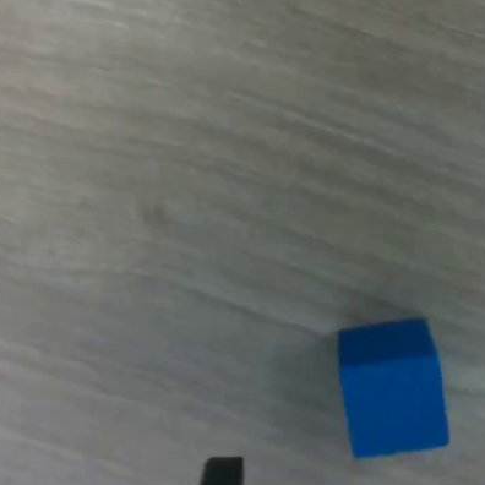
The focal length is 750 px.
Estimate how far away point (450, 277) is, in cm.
20.7
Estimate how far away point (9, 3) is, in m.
0.19
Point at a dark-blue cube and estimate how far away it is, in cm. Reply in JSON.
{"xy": [391, 368], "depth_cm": 18.7}
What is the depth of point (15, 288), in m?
0.21
